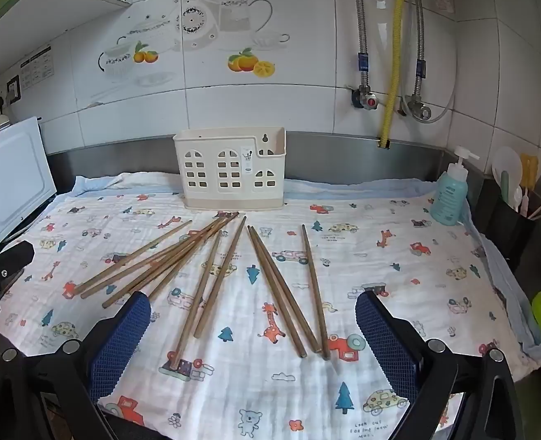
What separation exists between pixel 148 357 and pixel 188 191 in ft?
1.030

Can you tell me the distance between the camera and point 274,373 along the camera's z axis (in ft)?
0.700

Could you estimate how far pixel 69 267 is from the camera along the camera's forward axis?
1.030ft

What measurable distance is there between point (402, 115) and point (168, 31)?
566 mm

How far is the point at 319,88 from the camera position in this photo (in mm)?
488

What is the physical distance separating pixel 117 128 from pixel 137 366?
56.5cm

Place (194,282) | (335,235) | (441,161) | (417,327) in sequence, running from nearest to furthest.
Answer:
(417,327) → (194,282) → (335,235) → (441,161)

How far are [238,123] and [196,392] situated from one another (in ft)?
1.677

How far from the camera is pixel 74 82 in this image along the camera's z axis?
17.51 inches

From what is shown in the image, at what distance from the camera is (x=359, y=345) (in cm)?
23.7

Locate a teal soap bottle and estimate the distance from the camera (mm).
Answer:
(450, 193), 411 mm

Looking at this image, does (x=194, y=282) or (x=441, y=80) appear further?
(x=441, y=80)

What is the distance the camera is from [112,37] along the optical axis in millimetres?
396

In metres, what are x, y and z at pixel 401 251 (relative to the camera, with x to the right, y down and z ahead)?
(0.211, 0.050, 0.367)

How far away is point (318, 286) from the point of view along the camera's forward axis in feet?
1.020

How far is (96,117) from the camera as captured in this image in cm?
50.7

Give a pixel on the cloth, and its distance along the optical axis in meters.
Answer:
(251, 394), 0.193 meters

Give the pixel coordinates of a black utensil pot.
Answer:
(515, 222)

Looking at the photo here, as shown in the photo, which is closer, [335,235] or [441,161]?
[335,235]

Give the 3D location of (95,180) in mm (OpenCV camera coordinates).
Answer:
(-464, -108, 552)
